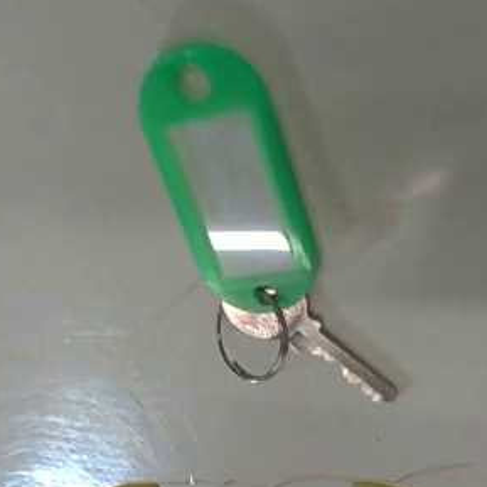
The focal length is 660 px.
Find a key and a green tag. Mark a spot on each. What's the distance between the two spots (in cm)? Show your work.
Key: at (312, 339), depth ≈ 12.7 cm
Green tag: at (211, 128), depth ≈ 10.7 cm
Difference across the image ≈ 4.0 cm
Depth difference = 12.7 - 10.7 = 2.0 cm
Distance = √(difference across the image² + depth difference²) = √(4.0² + 2.0²) = 4.5 cm
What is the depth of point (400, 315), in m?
0.117
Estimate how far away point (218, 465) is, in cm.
16.0
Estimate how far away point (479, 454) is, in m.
0.129
